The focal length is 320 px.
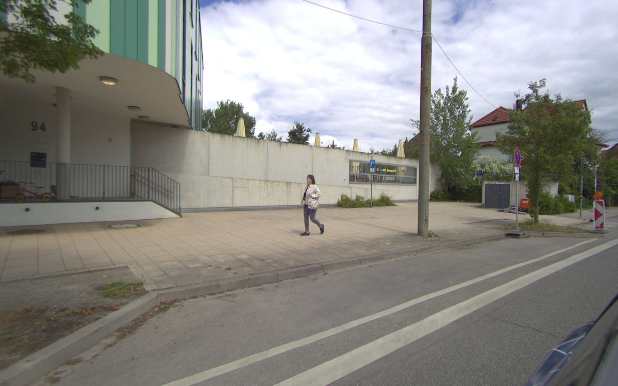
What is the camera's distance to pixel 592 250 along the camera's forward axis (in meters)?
8.36

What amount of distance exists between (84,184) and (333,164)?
12.8m

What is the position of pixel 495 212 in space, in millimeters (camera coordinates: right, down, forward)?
(10423, 1033, 18109)

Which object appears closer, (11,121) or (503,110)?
(11,121)

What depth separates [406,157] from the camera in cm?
2507

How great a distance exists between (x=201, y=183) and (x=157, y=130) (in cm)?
289

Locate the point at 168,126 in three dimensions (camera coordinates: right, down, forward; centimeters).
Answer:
(-595, -272, 1348)

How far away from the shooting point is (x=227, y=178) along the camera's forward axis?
44.4ft

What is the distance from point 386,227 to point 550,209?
1500 cm

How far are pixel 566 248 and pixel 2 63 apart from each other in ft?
38.0

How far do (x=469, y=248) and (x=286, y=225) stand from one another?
5.07 m

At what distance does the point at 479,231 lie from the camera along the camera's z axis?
10650 mm

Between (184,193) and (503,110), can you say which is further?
(503,110)

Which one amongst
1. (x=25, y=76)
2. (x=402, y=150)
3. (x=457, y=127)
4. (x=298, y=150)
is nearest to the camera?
(x=25, y=76)

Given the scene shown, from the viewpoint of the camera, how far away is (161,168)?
43.7 ft

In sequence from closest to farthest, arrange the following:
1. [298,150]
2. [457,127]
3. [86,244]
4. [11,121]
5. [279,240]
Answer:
[86,244] < [279,240] < [11,121] < [298,150] < [457,127]

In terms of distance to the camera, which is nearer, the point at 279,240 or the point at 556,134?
the point at 279,240

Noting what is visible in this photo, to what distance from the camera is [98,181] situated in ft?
38.8

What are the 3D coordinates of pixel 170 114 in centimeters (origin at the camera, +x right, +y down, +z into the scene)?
(-519, -283, 1192)

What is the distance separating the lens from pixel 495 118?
1700 inches

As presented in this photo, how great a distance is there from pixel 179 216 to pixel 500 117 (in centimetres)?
4459

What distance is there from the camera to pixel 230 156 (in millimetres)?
15355

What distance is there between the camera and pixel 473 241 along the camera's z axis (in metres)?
9.52
